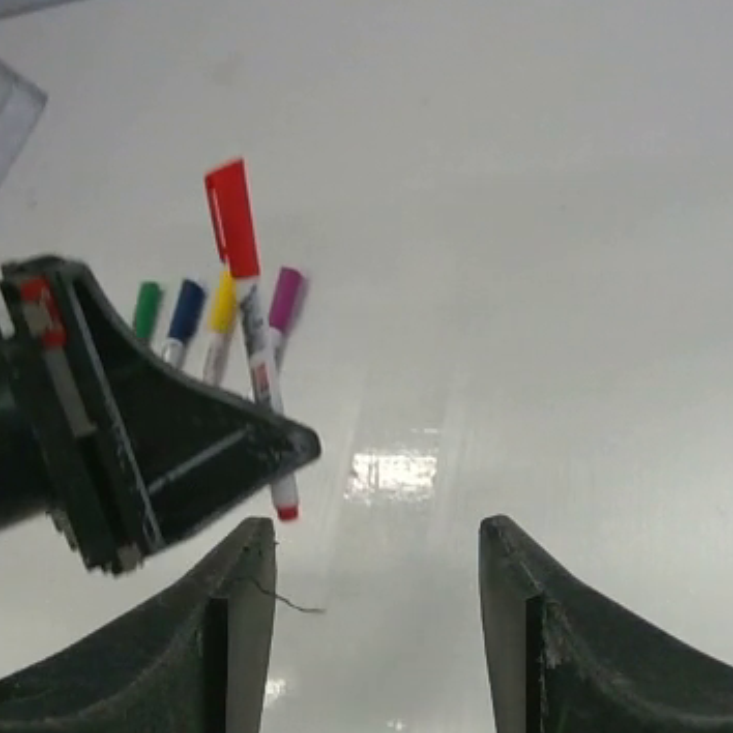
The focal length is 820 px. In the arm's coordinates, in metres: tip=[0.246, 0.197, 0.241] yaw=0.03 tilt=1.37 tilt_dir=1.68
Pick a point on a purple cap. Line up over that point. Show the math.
Purple cap: pixel (288, 282)
Where the gripper would land: (588, 708)
Gap right in the picture ≈ -0.139 m
Gap up in the picture ≈ 0.243 m
Picture right, in the arm's axes = (cos(yaw), sin(yaw)) = (cos(0.03), sin(0.03)) = (1.000, 0.030)
Picture up, in the arm's axes = (-sin(yaw), cos(yaw)) = (-0.030, 1.000)
Move = gap right × picture right + gap up × picture up = -0.139 × (1.000, 0.030) + 0.243 × (-0.030, 1.000) = (-0.146, 0.239) m
Goal = tip + move = (0.246, 0.197) + (-0.146, 0.239) = (0.100, 0.436) m
Length of the move = √((-0.146)² + 0.239²) = 0.280 m
Lined up to begin with (within 0.02 m)? 0.280 ≥ 0.02, so no
